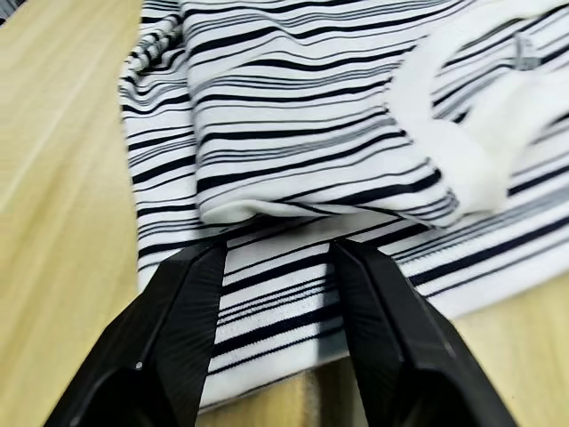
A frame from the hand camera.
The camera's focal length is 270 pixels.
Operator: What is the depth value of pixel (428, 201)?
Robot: 0.082 metres
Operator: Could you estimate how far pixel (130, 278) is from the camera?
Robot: 0.101 metres
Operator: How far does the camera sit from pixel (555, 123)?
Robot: 0.100 metres
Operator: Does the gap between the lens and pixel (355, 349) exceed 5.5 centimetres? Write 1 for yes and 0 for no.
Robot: 1
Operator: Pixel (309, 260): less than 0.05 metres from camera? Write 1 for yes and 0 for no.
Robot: 0
